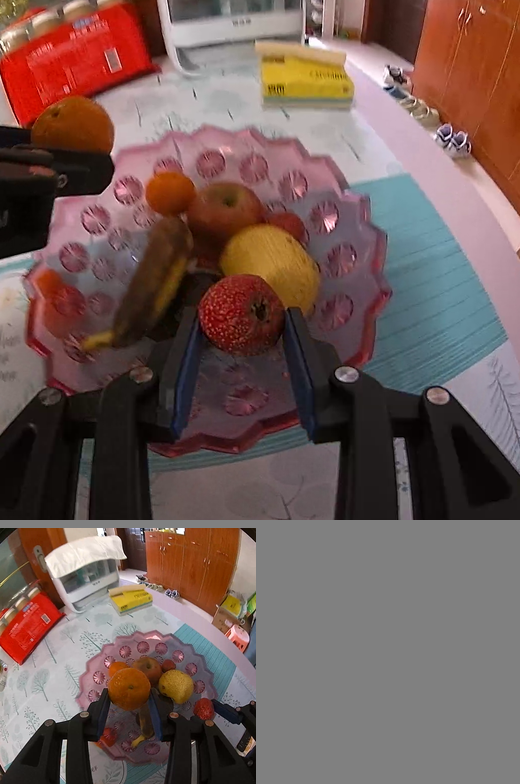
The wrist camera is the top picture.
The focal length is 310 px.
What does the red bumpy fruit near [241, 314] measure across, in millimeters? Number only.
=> 31
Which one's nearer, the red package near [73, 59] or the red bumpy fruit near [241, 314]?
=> red bumpy fruit
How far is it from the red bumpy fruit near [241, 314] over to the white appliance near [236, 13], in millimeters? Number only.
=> 512
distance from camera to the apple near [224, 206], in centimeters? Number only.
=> 24
